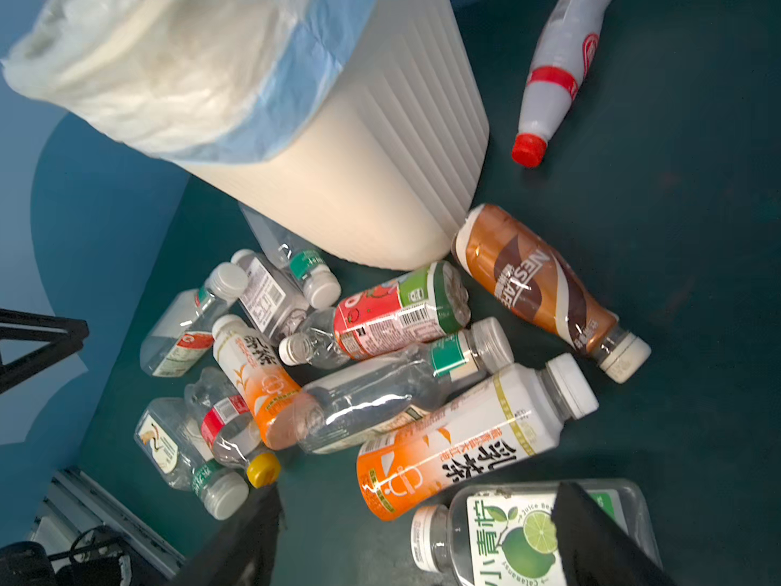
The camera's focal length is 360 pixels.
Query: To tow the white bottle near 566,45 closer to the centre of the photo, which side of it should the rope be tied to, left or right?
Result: left
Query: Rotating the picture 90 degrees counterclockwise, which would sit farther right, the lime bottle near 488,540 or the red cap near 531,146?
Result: the lime bottle
